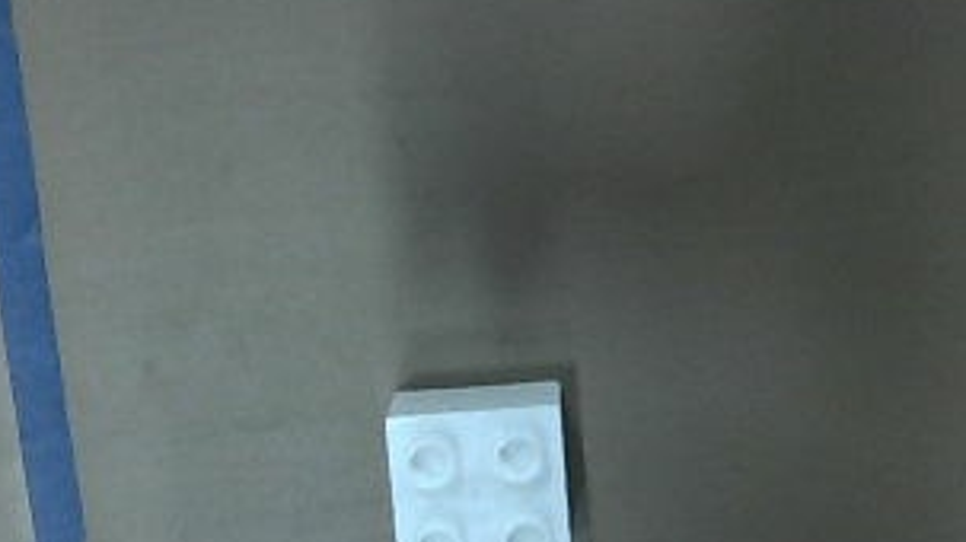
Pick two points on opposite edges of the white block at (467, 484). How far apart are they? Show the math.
Actual span: about 3.1 cm
Edge pixels: (393, 490), (565, 478)
Span in pixels = sqrt((565 - 393)^2 + (490 - 478)^2) = 172 px
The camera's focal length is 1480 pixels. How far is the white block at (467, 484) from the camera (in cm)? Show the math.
Distance from the camera = focal length * actual span / span in pixels = 1480 * 3.1 / 172 = 26.7 cm
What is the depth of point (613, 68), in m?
0.273
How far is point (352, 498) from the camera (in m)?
0.286
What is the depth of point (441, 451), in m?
0.266
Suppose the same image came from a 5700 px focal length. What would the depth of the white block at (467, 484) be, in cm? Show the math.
Distance from the camera = focal length * actual span / span in pixels = 5700 * 3.1 / 172 = 102.7 cm
